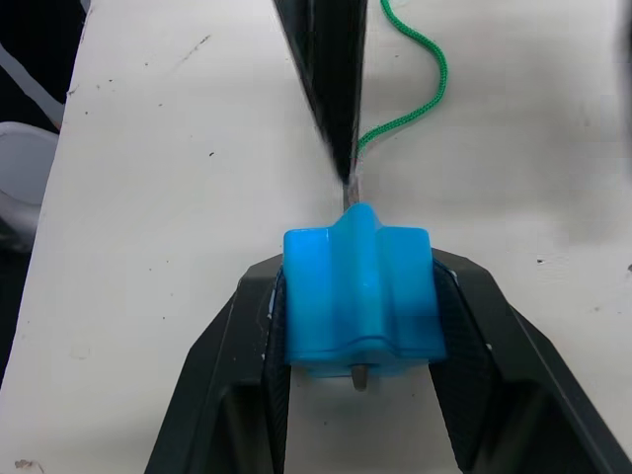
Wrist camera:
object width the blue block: 1.2 in
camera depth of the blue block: 2.7 in
